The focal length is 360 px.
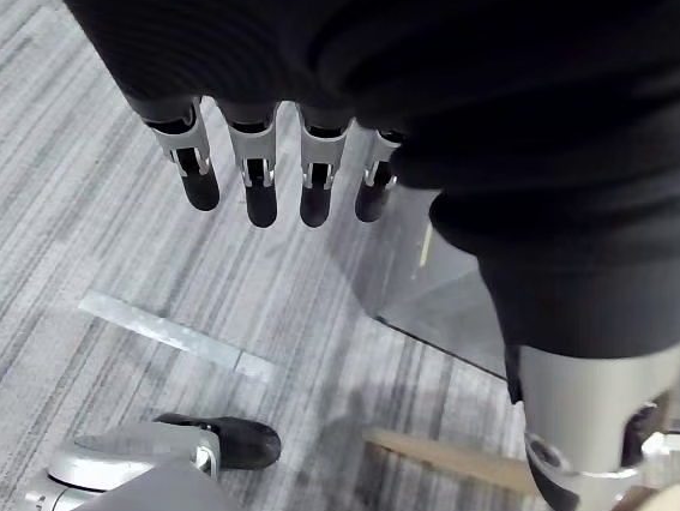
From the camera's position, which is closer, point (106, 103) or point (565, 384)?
point (565, 384)

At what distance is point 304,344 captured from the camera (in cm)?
61.1

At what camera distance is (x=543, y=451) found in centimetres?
12.7

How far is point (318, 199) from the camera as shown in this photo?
16.5 cm

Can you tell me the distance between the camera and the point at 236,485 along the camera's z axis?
51.2 centimetres

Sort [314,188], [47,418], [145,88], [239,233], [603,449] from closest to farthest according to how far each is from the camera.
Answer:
[145,88], [603,449], [314,188], [47,418], [239,233]

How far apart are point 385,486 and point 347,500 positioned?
68 millimetres

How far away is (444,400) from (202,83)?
689 millimetres

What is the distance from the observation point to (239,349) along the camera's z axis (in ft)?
1.888

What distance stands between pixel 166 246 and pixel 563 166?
0.627 m

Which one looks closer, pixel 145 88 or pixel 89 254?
pixel 145 88

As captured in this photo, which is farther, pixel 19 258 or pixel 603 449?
pixel 19 258

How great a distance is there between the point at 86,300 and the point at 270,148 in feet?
1.771

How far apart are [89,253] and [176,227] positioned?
0.133 m

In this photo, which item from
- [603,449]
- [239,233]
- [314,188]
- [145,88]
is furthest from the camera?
[239,233]

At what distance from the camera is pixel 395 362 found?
0.651m

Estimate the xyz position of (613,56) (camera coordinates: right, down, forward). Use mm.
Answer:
(39, -29, 54)

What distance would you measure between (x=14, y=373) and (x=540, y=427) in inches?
24.85

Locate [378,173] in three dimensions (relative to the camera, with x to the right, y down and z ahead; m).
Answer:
(0.015, -0.032, 0.144)

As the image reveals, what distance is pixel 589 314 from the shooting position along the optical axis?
7.5 centimetres

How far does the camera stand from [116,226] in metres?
0.581

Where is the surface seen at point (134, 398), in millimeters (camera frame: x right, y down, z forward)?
(-297, 207, 506)

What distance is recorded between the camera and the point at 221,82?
0.245 feet
